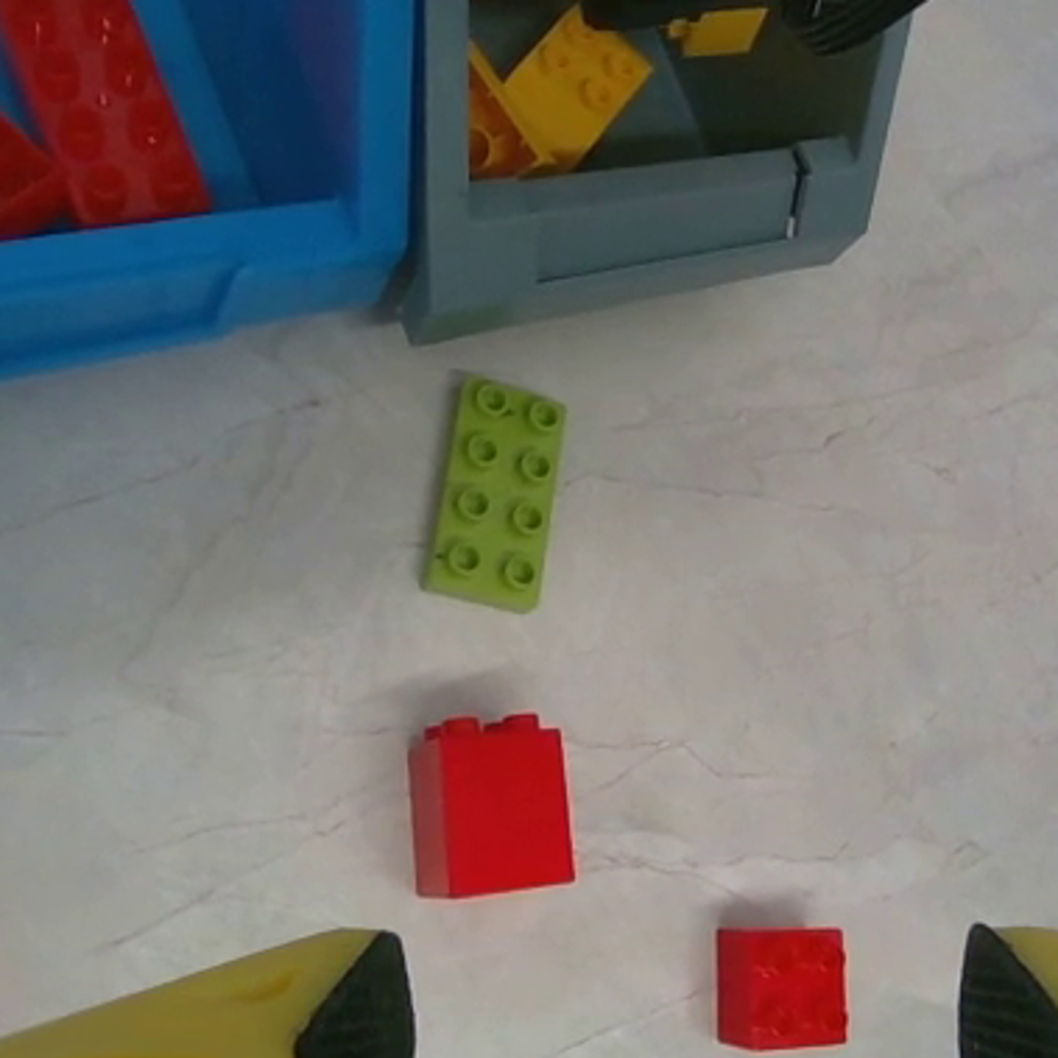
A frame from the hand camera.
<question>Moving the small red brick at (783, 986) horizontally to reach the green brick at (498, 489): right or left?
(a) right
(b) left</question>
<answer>(b) left</answer>
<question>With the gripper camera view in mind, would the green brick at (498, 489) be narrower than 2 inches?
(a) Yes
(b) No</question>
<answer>(a) Yes</answer>
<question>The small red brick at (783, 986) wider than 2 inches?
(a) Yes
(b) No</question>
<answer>(b) No</answer>
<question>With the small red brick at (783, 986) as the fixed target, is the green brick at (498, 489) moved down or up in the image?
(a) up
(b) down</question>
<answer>(b) down</answer>
